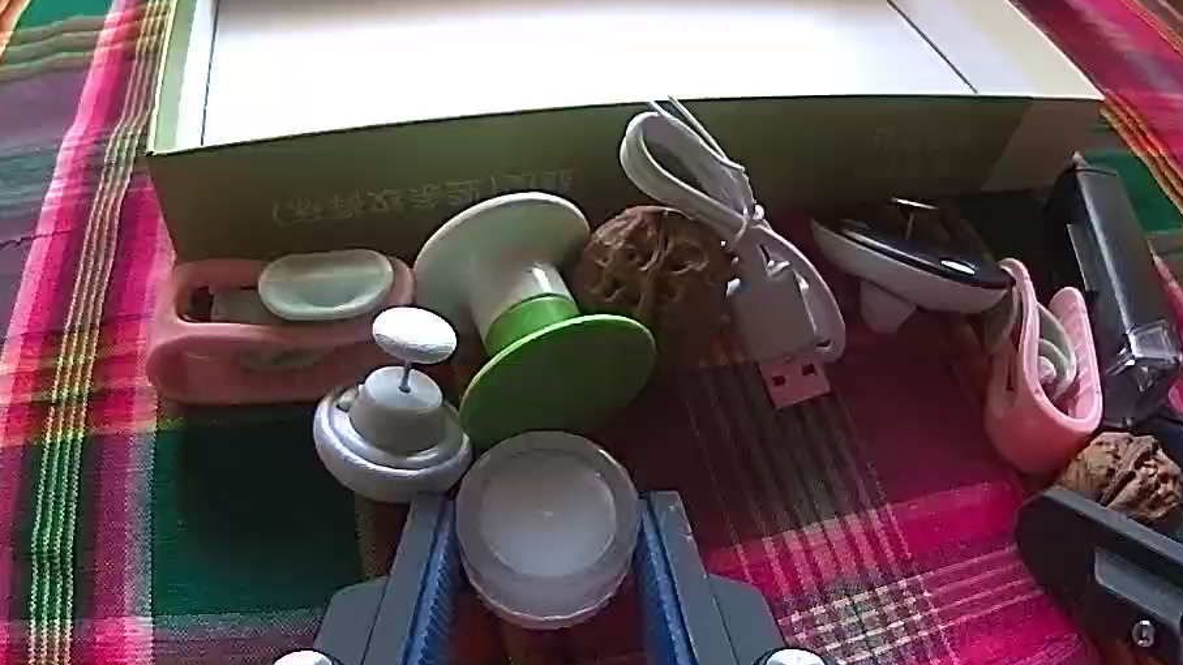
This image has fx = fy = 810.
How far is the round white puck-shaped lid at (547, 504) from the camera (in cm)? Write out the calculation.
Physical size ≈ 3.0 cm
Opposite edges: (547, 432), (547, 629)
Apparent size = 629 - 432 = 197 px
Distance from the camera = focal length · physical size / apparent size = 810 · 3.0 / 197 = 12.3 cm
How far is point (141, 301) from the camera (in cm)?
15.2
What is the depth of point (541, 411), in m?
0.126
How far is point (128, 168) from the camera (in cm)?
17.7
